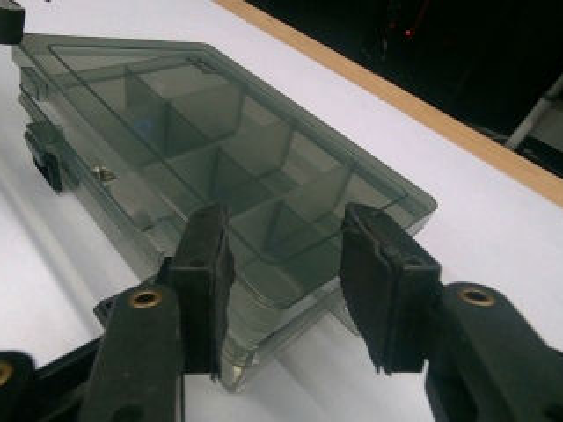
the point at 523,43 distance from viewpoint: 154 cm
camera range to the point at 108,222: 18 cm
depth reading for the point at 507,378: 5 cm
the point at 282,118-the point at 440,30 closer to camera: the point at 282,118
